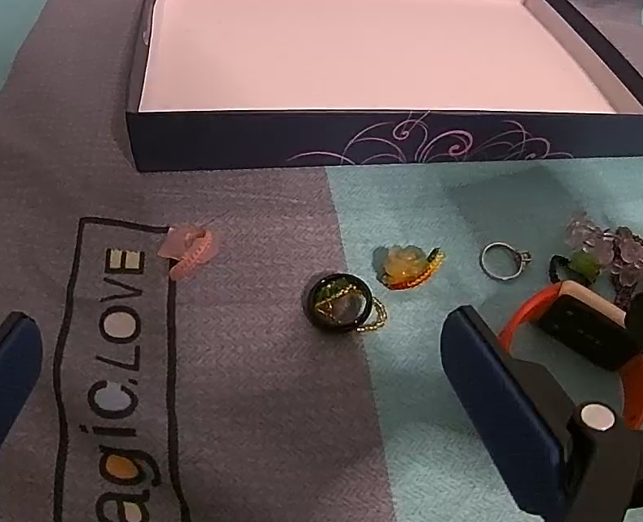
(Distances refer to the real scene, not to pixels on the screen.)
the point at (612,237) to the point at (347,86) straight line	15 cm
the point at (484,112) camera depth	20 cm
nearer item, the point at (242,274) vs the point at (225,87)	the point at (242,274)
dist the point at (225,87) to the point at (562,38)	26 cm
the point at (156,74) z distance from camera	24 cm
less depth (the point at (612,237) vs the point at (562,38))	the point at (612,237)
